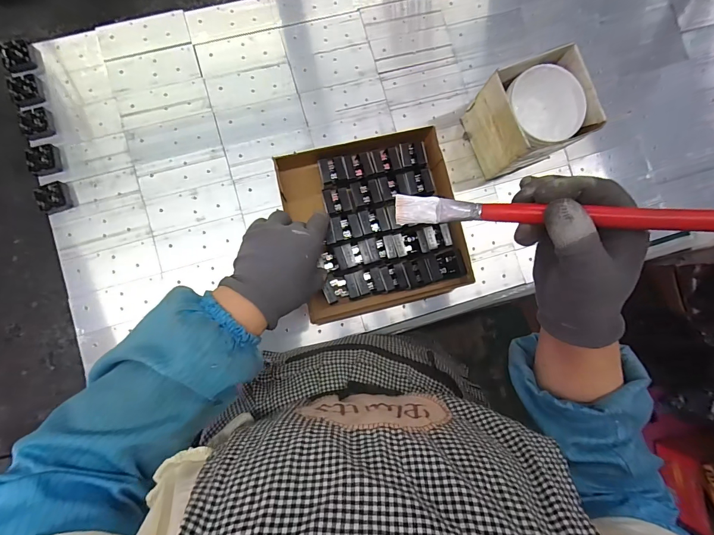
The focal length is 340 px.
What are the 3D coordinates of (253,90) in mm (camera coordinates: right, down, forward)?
(-147, -253, 485)

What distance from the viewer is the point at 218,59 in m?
0.484

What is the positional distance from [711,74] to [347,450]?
0.805 meters

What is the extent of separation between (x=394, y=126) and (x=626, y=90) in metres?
0.373

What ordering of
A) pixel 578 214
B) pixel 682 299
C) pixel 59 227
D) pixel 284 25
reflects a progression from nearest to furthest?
pixel 578 214 < pixel 59 227 < pixel 284 25 < pixel 682 299

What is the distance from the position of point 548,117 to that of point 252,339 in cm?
46.2

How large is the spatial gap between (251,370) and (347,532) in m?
0.153

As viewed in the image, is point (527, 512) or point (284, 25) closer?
point (527, 512)

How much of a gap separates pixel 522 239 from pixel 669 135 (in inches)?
18.59

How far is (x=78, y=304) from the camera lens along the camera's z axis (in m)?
0.445

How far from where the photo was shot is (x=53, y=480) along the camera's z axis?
0.706ft

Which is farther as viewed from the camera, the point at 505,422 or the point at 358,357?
the point at 358,357

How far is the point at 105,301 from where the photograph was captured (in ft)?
1.464

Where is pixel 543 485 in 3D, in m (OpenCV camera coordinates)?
(0.114, 0.133, 0.207)

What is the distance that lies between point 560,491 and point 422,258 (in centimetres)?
28.3

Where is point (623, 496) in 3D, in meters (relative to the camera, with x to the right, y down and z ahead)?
(0.214, 0.184, 0.273)

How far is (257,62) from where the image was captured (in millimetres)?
489

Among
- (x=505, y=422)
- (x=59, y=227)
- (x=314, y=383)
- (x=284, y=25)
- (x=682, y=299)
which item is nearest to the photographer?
(x=505, y=422)

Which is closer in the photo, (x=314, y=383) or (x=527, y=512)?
(x=527, y=512)

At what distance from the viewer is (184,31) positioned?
0.483 m

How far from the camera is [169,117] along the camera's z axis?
47.3 cm

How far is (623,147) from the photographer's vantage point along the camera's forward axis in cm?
52.6

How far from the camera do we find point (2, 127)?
46.6 cm
